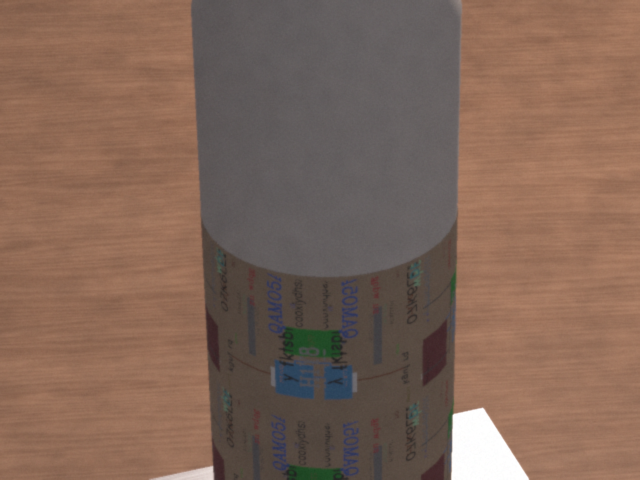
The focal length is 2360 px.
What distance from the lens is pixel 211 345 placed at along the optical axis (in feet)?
2.70

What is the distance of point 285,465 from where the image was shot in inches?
32.22

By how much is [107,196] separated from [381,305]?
1.92 meters

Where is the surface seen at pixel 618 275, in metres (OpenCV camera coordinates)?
(0.320, 0.038, 2.529)

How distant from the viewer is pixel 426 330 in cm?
80.1

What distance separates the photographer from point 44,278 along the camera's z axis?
2.54 metres

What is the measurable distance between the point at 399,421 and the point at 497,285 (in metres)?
1.71

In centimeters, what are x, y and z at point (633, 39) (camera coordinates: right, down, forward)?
(39.5, -25.3, 297.5)

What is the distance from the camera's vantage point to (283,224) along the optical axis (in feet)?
2.51

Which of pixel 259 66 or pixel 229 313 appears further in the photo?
pixel 229 313

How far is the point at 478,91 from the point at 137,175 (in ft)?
1.46

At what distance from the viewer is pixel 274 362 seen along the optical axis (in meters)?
0.80

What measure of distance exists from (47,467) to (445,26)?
1.57 metres

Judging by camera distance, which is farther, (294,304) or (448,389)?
(448,389)

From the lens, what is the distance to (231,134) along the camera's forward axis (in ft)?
2.48

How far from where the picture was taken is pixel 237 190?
767mm

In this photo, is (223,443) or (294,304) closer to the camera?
(294,304)

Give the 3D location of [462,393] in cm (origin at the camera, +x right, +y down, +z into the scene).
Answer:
(14.2, 15.3, 235.6)

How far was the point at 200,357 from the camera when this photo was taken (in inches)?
95.04

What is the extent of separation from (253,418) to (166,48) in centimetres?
218.5

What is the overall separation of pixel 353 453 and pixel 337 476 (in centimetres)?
1.1
